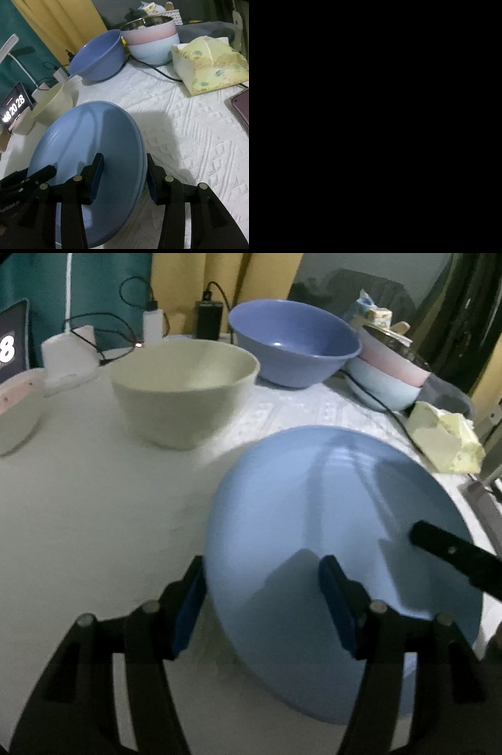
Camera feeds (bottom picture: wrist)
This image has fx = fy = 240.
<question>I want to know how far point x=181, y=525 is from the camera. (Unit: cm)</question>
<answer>Looks like 14.9 centimetres.</answer>
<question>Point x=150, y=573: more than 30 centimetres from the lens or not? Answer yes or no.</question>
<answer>no</answer>
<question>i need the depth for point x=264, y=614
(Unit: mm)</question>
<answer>Depth: 99 millimetres.</answer>
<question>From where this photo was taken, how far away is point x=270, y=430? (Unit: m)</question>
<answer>0.222 metres, roughly.</answer>
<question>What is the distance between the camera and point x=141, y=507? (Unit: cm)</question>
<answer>Estimated at 15.1 centimetres.</answer>
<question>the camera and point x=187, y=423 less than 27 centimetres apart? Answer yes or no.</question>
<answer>yes</answer>
